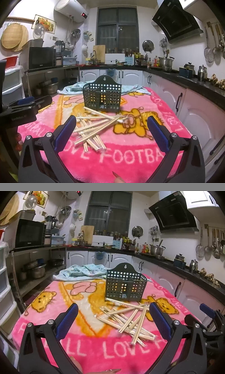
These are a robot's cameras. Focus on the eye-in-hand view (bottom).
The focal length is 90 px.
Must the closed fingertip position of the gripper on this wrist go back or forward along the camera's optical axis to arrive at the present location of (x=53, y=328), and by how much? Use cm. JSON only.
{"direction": "back", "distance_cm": 7.4}

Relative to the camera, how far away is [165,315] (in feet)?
0.248

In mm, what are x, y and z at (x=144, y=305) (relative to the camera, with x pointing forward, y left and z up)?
(362, -147, -110)

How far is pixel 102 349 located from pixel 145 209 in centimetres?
266.8

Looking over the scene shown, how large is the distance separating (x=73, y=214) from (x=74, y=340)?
2.181 metres

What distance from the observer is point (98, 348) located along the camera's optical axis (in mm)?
167

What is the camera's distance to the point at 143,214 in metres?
1.714

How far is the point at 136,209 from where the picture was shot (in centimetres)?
166.1

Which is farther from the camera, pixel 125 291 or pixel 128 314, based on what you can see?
pixel 125 291

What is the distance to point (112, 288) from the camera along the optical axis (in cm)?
35.8

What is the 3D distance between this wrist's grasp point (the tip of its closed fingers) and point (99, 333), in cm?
15.0

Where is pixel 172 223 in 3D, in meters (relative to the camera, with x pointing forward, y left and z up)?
(0.910, -0.967, 0.926)

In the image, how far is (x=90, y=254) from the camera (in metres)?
1.488

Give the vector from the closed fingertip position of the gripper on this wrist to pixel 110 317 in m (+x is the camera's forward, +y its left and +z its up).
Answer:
(0.155, 0.006, -0.094)

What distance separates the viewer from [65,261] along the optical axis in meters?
1.435

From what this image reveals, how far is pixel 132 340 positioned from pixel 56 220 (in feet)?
4.637

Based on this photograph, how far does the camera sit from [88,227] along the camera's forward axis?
1.731 meters

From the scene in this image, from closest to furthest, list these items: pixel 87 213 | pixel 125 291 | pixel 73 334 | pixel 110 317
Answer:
pixel 73 334 < pixel 110 317 < pixel 125 291 < pixel 87 213

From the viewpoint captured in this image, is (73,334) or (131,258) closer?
(73,334)

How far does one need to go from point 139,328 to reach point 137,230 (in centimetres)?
220.2

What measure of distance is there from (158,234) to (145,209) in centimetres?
88.9

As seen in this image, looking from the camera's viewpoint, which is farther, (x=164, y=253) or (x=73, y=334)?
(x=164, y=253)

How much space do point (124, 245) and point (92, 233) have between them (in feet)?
2.722

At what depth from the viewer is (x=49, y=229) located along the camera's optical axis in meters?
0.748

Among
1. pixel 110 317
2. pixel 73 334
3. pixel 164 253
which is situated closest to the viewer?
pixel 73 334

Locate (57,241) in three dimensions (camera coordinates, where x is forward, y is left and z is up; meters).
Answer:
(1.070, 0.878, 0.621)

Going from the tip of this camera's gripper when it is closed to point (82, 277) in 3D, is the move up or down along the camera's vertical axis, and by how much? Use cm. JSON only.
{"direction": "up", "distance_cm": 6.0}
